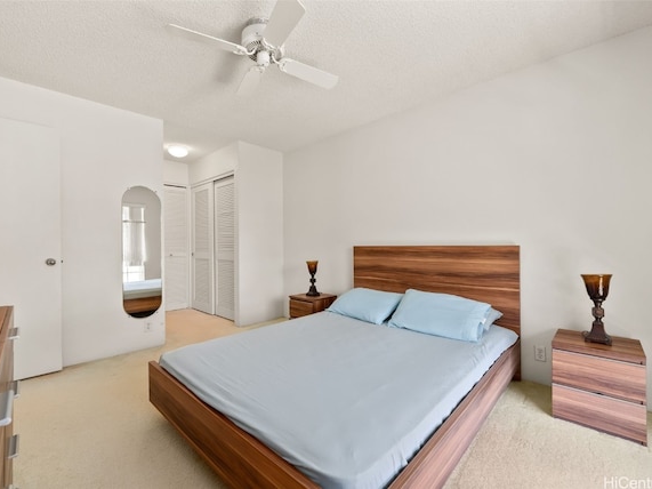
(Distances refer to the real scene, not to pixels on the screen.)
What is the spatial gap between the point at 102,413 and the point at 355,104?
3.22 metres

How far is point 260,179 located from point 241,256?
1.11m

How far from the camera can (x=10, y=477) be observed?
4.16 ft

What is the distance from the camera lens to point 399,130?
10.6 ft

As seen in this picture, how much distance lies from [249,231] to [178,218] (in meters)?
1.75

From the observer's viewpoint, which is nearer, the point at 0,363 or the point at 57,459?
the point at 0,363

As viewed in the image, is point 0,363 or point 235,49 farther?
point 235,49

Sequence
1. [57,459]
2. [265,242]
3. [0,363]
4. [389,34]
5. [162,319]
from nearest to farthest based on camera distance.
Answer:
1. [0,363]
2. [57,459]
3. [389,34]
4. [162,319]
5. [265,242]

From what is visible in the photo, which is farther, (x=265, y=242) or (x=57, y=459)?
(x=265, y=242)

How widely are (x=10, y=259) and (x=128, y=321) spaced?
3.59ft

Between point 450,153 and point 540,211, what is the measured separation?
91 centimetres

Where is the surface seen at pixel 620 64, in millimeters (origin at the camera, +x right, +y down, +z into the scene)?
(1976, -1205, 2050)

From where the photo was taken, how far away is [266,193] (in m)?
4.47

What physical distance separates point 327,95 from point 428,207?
1.42m

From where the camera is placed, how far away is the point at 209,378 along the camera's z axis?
1.67 metres

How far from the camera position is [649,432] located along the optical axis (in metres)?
1.80

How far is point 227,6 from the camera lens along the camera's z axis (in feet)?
5.95

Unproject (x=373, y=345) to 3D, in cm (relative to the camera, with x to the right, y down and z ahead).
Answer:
(33, 69, 211)

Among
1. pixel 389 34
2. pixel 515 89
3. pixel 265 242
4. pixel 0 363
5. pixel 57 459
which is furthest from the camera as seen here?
pixel 265 242

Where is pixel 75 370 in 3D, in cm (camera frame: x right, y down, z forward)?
(-223, 113, 283)

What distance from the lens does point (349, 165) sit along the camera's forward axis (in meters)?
3.72

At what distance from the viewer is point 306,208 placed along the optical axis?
425 cm

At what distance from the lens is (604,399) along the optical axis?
5.83 feet
